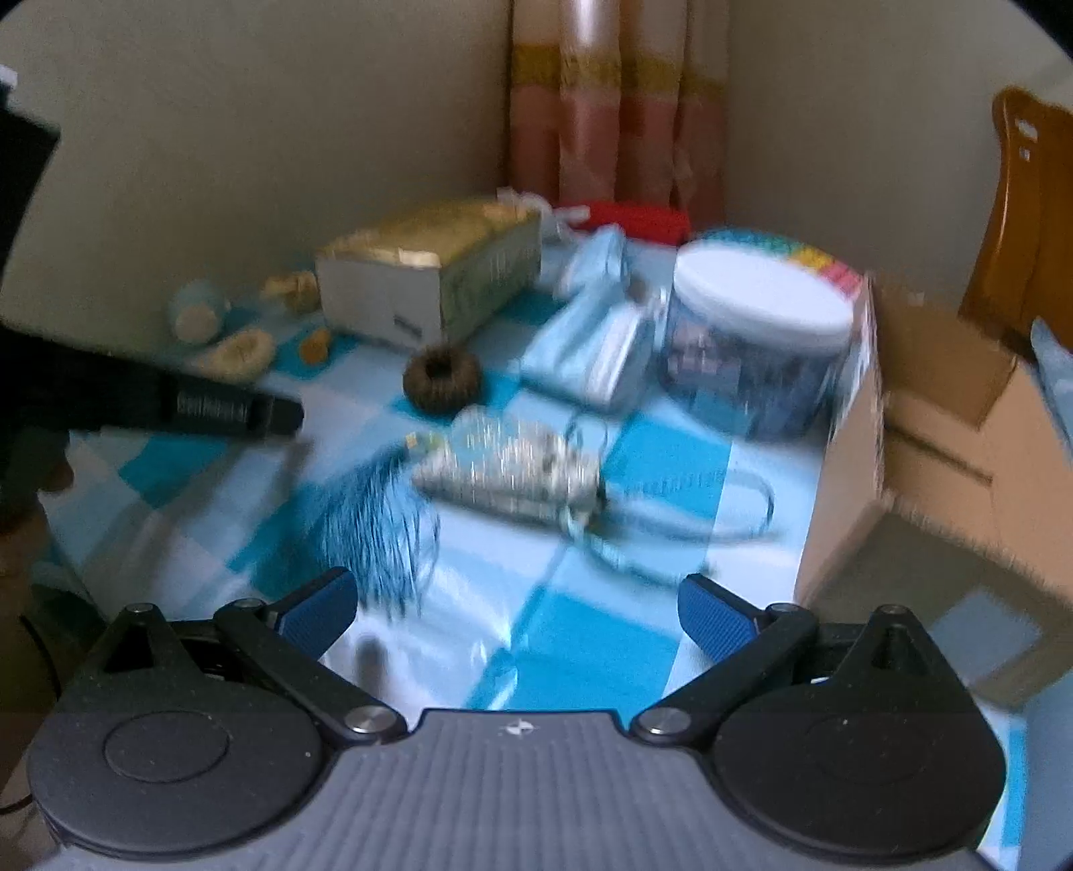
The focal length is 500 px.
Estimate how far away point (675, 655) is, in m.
0.153
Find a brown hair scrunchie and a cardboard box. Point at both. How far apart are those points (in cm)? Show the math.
Brown hair scrunchie: pixel (441, 379), depth: about 26.0 cm
Cardboard box: pixel (419, 279), depth: about 24.9 cm
Gap in the image plane: about 5.4 cm
Depth gap = 26.0 - 24.9 = 1.1 cm
Straight-line distance = sqrt(gap in the image plane^2 + depth gap^2) = sqrt(5.4^2 + 1.1^2) = 5.5 cm
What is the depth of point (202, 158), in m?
0.268
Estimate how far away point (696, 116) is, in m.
0.652
